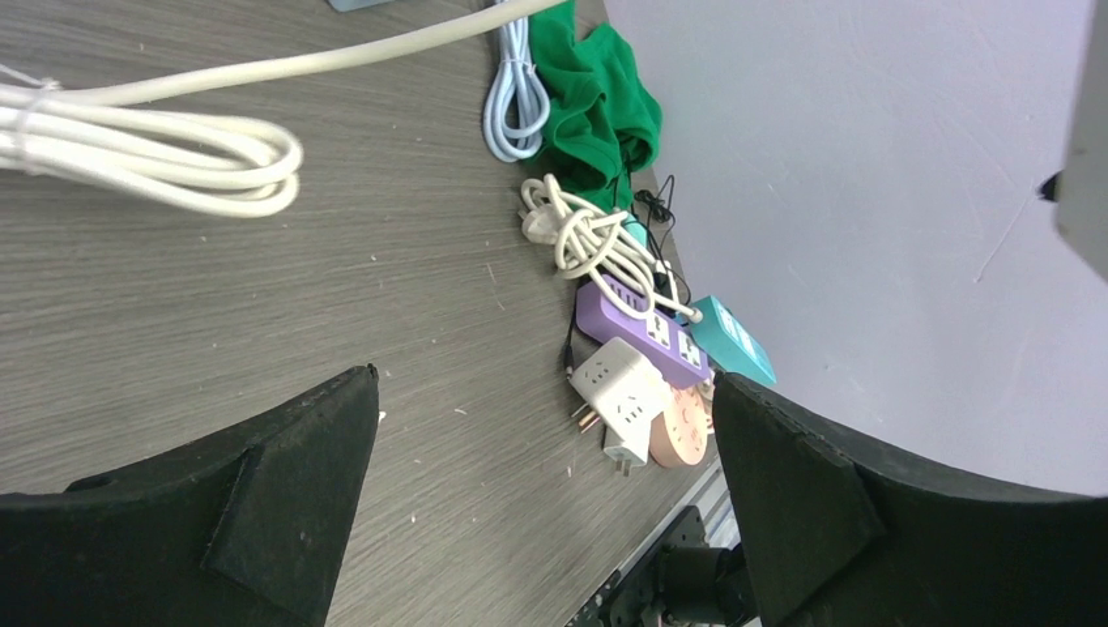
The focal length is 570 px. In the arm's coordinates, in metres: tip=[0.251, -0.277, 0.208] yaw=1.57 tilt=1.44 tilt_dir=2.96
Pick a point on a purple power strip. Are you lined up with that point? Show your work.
Purple power strip: at (656, 333)
Going straight down, the gripper lands at: (214, 476)
Error right in the image ≈ 0.327 m
Error up in the image ≈ 0.176 m
Image right, in the arm's axes = (cos(yaw), sin(yaw)) = (cos(1.57), sin(1.57)) = (0.001, 1.000)
Image up, in the arm's axes = (-sin(yaw), cos(yaw)) = (-1.000, 0.001)
Move = error right × image right + error up × image up = 0.327 × (0.001, 1.000) + 0.176 × (-1.000, 0.001) = (-0.176, 0.327) m
New position = tip + move = (0.251, -0.277) + (-0.176, 0.327) = (0.075, 0.050) m
Length of the move = √((-0.176)² + 0.327²) = 0.371 m
Lined up (within 0.02 m)? 0.371 ≥ 0.02, so no
